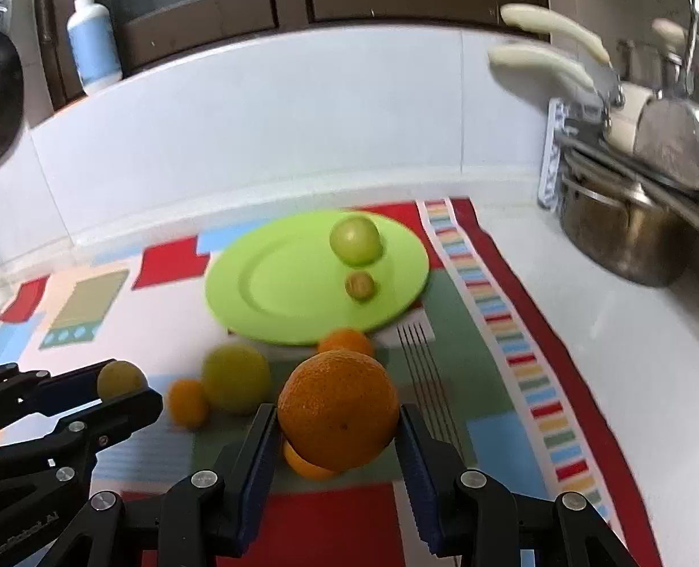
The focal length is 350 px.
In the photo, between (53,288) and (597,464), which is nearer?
(597,464)

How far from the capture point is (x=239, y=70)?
13.47 inches

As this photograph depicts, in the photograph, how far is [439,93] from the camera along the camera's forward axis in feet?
1.259

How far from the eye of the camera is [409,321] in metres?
0.295

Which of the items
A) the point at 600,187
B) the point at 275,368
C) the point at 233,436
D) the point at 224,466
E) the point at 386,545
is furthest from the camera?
the point at 600,187

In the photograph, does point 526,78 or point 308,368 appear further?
point 526,78

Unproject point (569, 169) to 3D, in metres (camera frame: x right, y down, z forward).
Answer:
(0.269, -0.146, 0.356)

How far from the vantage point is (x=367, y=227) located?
1.117 ft

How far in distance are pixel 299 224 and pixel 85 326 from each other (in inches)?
11.51

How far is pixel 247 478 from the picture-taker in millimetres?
71

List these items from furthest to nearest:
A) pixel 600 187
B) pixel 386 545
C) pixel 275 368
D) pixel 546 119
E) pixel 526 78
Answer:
1. pixel 546 119
2. pixel 526 78
3. pixel 600 187
4. pixel 275 368
5. pixel 386 545

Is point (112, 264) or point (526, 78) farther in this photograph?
point (112, 264)

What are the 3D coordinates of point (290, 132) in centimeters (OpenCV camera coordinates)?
(-7.1, -18.6, 39.8)

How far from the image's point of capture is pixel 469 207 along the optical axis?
0.424 metres

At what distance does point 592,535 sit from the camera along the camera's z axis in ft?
0.148

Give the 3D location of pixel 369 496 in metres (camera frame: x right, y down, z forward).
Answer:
(0.013, 0.124, 0.178)

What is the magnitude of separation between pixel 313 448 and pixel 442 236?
1.121 feet

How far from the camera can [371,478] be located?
188 mm

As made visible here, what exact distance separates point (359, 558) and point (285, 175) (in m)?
0.413

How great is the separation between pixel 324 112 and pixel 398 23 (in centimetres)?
17.4

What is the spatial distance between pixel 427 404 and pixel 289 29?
1.516 feet

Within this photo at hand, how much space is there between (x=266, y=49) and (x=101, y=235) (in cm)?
35.2

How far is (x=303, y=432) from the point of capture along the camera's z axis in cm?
9.9
